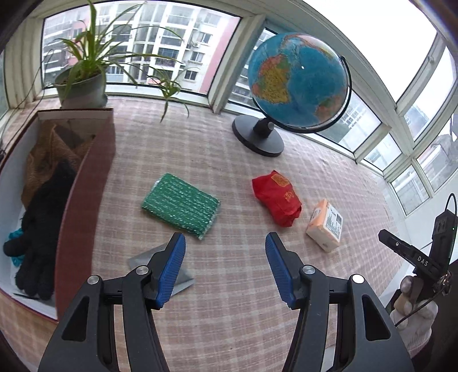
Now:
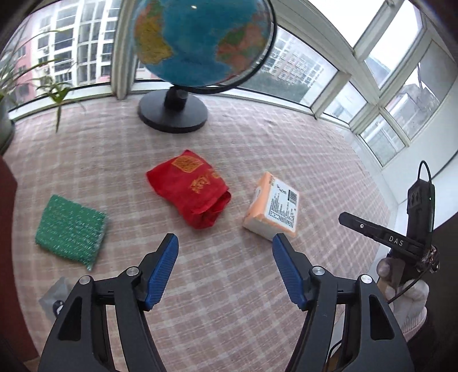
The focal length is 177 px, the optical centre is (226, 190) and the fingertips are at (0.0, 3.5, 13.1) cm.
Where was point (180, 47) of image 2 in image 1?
[296, 99]
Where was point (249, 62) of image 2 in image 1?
[328, 118]
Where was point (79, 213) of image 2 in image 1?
[197, 194]
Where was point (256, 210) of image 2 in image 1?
[318, 222]
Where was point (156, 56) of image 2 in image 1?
[276, 98]
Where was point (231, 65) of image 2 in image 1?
[319, 119]
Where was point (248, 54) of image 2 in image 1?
[331, 114]
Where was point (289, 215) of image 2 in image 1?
[336, 230]
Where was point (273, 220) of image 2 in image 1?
[328, 231]
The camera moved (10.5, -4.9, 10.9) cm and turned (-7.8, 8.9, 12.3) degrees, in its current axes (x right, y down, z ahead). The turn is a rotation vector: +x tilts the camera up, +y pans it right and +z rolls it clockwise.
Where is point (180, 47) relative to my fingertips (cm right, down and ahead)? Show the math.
In image 1: (296, 99)
Lens distortion: too large to triangulate
Depth by eye ≈ 16.6 cm
Right of the camera ≈ -5.9 cm
Down from the camera ≈ -18.3 cm
Offset = (right, down, depth) − fingertips = (-5.9, -18.3, 16.6) − (0.0, 3.5, 13.1) = (-5.9, -21.8, 3.5) cm
Would the fingertips close on that exact spot? no
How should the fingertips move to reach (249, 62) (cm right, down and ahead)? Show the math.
In image 1: (328, 118)
Lens distortion: too large to triangulate
Depth by eye ≈ 22.4 cm
Right of the camera ≈ 3.7 cm
Down from the camera ≈ -20.1 cm
Offset = (right, down, depth) − fingertips = (3.7, -20.1, 22.4) − (0.0, 3.5, 13.1) = (3.7, -23.6, 9.3) cm
Would the fingertips close on that exact spot? no
